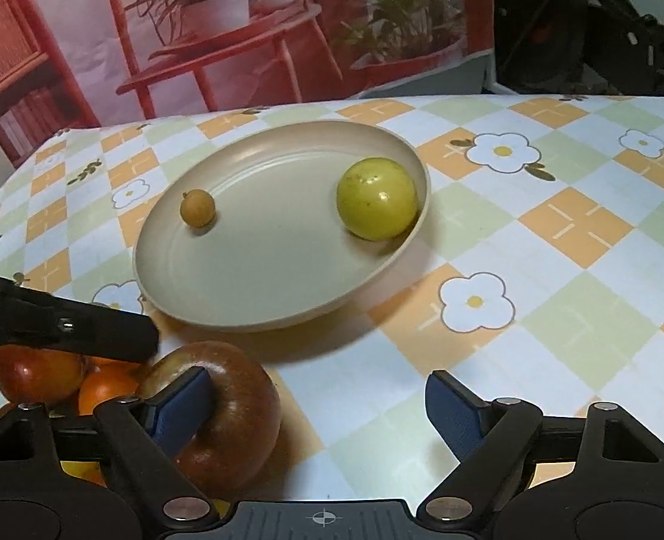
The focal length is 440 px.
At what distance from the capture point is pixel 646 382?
168 mm

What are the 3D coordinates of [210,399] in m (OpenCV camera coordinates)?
(-0.037, 0.039, 0.128)

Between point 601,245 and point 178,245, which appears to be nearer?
point 601,245

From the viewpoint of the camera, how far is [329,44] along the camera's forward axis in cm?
92.1

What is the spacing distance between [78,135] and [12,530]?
65.3 centimetres

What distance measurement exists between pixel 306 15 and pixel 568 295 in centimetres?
87.1

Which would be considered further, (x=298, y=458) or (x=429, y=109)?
(x=429, y=109)

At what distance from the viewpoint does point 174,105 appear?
85.6 centimetres

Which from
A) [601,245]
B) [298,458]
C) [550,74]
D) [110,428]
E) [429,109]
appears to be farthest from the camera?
[550,74]

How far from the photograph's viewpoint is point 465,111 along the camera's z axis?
1.182 feet

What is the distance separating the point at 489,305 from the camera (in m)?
0.22

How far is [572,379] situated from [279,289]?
6.53 inches

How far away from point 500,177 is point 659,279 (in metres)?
0.13

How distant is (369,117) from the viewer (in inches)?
15.01

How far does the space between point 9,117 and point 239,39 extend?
502 mm

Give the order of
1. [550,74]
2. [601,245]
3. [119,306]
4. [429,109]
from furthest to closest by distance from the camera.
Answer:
[550,74]
[429,109]
[119,306]
[601,245]

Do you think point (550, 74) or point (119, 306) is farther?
point (550, 74)

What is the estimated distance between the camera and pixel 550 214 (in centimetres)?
25.3

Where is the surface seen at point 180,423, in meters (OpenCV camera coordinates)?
(-0.040, 0.041, 0.109)

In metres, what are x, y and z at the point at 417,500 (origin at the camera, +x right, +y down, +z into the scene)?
(0.035, 0.094, 0.163)

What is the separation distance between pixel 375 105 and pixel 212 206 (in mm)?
190

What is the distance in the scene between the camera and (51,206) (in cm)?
41.7

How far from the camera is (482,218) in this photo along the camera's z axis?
26.4cm
